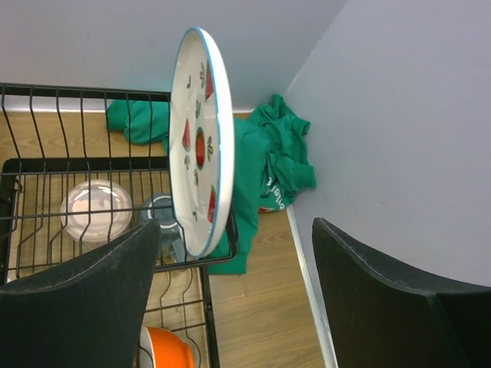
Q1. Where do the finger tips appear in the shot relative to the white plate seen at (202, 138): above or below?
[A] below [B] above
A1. A

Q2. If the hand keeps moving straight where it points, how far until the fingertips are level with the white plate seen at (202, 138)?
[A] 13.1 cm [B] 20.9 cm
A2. A

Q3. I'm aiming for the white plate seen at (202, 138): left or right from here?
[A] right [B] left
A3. B

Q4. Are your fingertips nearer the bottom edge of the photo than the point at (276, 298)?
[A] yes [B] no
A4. B

